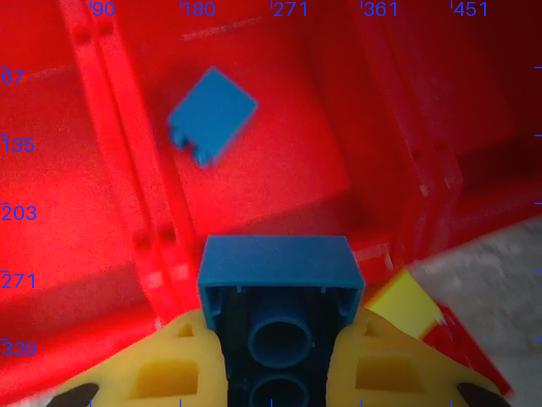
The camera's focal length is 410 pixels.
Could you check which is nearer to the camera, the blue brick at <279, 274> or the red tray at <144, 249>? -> The blue brick
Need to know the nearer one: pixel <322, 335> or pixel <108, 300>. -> Pixel <322, 335>
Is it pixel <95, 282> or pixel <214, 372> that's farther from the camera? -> Pixel <95, 282>
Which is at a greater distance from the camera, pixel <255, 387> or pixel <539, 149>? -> Pixel <539, 149>
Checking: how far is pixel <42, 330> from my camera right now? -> 22.6cm
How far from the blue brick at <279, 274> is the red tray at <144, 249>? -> 10.0cm
